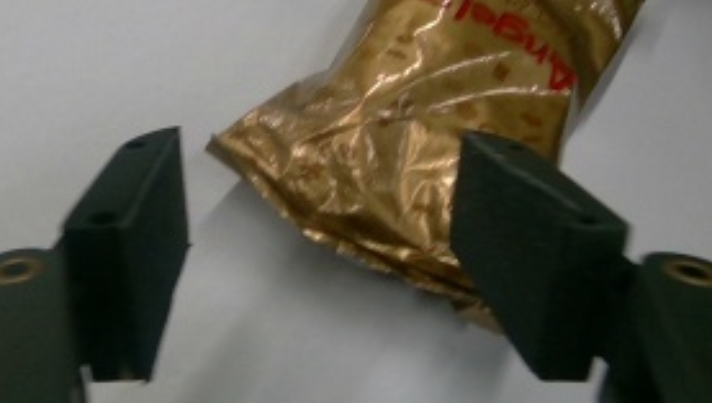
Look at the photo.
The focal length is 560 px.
Operator: Estimate how far from the lens the surface at (x=399, y=68) is. Tell me briefly.
Robot: 17.9 cm or so.
Operator: Distance from camera to the gold snack bag at (x=458, y=96): does it exceed 8 cm? True or false?
Robot: true
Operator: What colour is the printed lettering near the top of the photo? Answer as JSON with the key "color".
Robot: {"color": "red"}
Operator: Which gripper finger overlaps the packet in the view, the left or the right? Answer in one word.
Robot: Right
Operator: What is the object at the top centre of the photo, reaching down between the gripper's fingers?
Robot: A shiny foil packet
